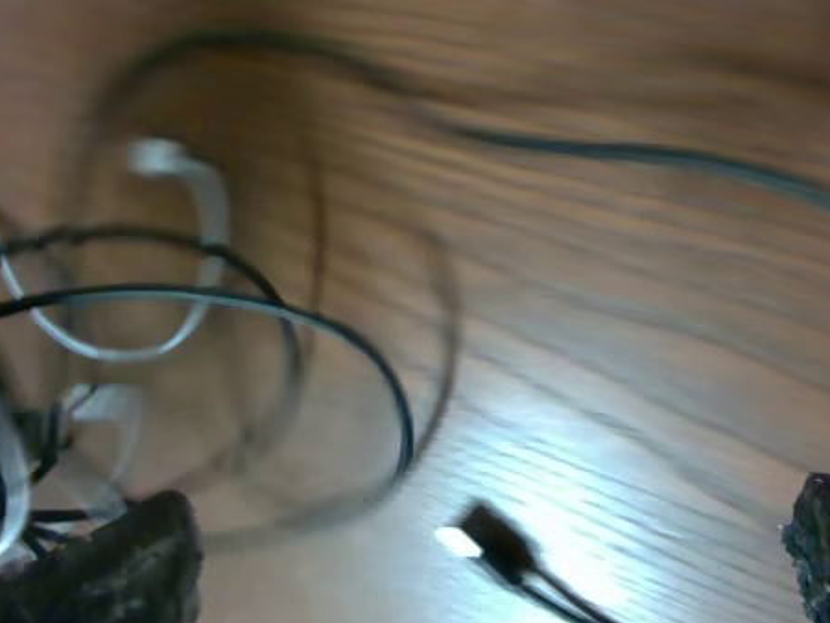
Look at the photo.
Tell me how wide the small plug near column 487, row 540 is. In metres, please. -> 0.019
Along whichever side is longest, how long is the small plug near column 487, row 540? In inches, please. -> 1.3
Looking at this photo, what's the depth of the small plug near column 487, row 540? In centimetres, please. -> 22.7
